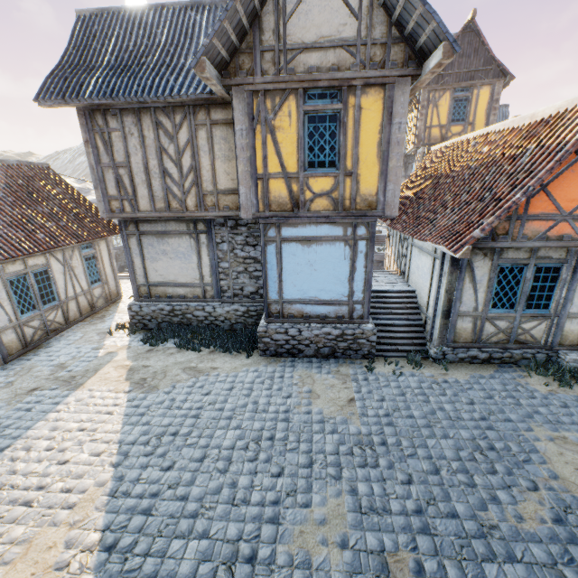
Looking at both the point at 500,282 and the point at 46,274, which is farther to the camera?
the point at 46,274

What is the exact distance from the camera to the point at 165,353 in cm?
892

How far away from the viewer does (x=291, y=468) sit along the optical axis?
5152 mm

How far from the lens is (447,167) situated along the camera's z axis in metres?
10.1

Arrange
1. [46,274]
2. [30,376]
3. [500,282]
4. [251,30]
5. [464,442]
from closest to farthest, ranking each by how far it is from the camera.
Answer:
[464,442] < [251,30] < [500,282] < [30,376] < [46,274]

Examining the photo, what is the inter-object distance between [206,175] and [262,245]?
2.68 meters

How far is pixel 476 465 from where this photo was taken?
512 centimetres

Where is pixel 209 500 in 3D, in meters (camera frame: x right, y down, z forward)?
(-1.28, 3.40, 4.64)

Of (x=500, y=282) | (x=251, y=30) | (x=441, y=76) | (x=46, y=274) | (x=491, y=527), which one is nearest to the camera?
(x=491, y=527)

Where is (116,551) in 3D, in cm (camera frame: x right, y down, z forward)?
(-239, 364, 401)

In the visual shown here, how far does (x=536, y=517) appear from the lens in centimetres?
430

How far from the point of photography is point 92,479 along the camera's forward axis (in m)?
5.04

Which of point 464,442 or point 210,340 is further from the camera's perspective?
point 210,340

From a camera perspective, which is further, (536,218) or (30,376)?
(30,376)

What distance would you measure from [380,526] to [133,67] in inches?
457

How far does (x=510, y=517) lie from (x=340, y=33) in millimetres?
9371

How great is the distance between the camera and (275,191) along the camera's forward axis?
7.42m

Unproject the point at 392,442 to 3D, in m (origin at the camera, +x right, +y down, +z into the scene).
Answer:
(2.02, 2.98, 5.63)

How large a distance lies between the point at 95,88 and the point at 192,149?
110 inches

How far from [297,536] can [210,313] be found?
23.4 feet

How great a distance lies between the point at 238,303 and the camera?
1000 centimetres

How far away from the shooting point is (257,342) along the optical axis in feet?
30.7

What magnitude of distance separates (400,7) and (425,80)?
58.6 inches
